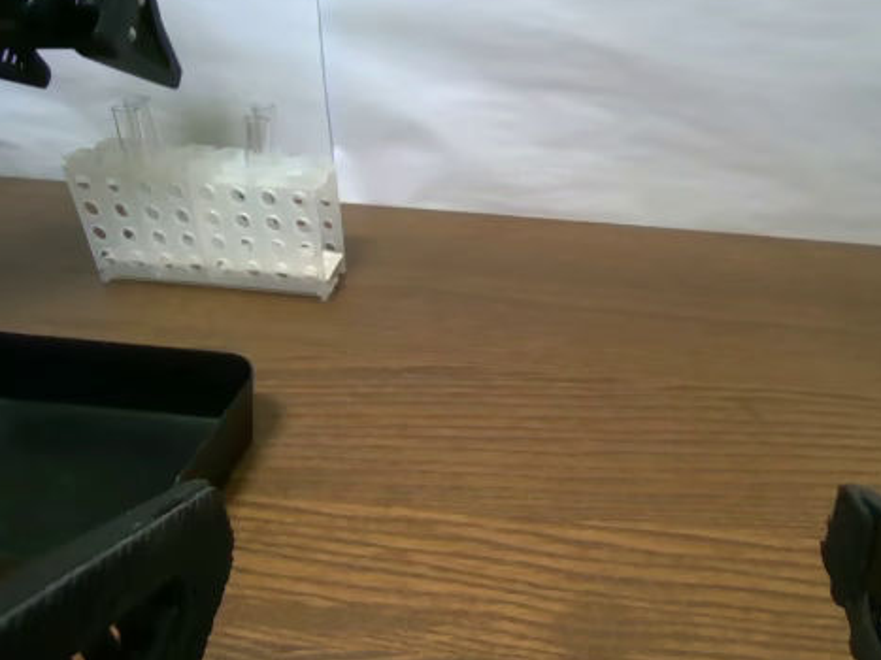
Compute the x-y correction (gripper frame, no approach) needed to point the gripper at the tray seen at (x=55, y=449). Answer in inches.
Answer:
9.9 in to the left and 5.3 in down
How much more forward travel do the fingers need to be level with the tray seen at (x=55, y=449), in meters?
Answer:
around 0.177 m
